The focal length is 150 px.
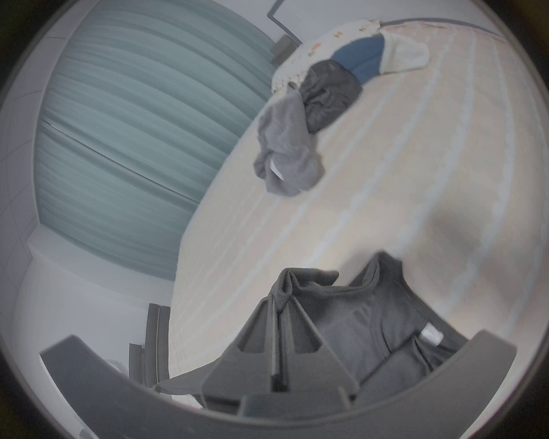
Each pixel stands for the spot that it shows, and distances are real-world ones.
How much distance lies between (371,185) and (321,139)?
0.172m

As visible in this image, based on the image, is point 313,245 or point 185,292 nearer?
point 313,245

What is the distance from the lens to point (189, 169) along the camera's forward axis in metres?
1.252

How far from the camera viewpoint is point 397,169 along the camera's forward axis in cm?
15.3

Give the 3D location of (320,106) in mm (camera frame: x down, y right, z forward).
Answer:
(-247, 102, 267)

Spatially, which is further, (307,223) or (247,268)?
(247,268)

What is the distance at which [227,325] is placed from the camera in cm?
29.4

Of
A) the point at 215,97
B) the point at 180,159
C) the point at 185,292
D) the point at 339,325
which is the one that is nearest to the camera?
the point at 339,325

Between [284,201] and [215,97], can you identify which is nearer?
[284,201]

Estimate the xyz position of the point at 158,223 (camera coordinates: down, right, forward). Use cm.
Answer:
(3.8, -133.4, 144.9)

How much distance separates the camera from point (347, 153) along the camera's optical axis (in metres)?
0.225

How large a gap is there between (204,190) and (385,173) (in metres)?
1.532

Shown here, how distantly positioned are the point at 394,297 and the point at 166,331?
2.541 meters

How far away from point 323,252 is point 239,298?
219 millimetres

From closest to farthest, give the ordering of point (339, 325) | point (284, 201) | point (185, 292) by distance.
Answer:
1. point (339, 325)
2. point (284, 201)
3. point (185, 292)

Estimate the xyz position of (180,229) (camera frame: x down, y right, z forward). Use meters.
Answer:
(0.121, -1.112, 1.590)

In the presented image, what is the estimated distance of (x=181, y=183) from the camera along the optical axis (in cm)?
130.1

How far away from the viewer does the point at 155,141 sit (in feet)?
3.272

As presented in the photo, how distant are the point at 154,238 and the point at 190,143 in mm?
1258

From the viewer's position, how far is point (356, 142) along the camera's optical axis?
0.709 ft

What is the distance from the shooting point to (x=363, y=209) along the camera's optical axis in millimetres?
175

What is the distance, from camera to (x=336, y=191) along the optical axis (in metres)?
0.218

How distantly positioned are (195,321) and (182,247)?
0.918 meters
